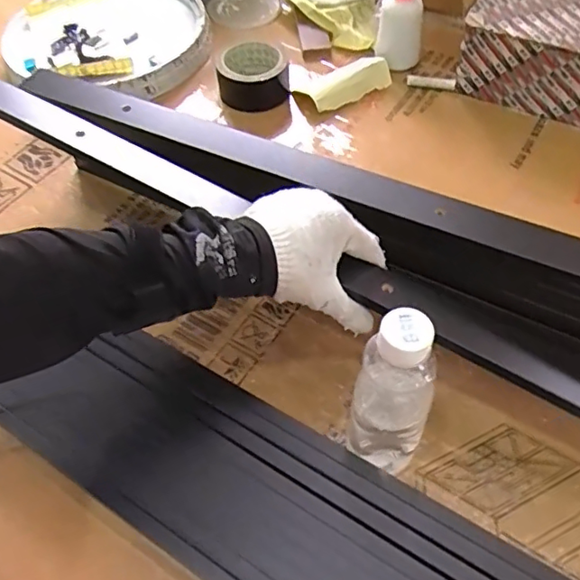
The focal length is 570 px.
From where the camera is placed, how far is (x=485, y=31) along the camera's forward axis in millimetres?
634

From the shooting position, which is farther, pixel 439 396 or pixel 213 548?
pixel 439 396

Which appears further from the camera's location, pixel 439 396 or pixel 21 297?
pixel 439 396

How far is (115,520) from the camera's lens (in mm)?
454

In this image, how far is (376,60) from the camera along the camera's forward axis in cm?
75.6

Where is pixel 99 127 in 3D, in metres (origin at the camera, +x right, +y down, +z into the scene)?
(-0.178, -0.152, 0.529)

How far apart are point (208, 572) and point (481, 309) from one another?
0.300 metres

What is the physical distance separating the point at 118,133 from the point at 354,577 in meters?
0.423

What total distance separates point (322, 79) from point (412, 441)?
523 millimetres

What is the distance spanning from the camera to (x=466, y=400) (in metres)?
0.512

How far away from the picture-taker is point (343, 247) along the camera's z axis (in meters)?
0.438

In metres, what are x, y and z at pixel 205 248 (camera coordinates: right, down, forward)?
(-0.060, -0.030, 0.402)

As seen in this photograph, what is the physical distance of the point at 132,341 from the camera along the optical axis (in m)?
0.506

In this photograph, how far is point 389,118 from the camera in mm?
724

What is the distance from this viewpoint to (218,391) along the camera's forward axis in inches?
19.13

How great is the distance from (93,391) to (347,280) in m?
0.239

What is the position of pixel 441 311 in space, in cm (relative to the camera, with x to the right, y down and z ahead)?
(13.1, 1.9, 48.8)

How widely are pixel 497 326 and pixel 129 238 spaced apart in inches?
12.13

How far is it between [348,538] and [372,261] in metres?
0.212

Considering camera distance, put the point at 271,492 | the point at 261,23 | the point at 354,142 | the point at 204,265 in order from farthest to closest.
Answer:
the point at 261,23 > the point at 354,142 > the point at 271,492 > the point at 204,265

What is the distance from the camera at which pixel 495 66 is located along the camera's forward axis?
68.1 centimetres

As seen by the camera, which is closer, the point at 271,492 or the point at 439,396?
the point at 271,492

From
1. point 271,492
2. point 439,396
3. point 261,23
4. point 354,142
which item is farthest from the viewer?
point 261,23
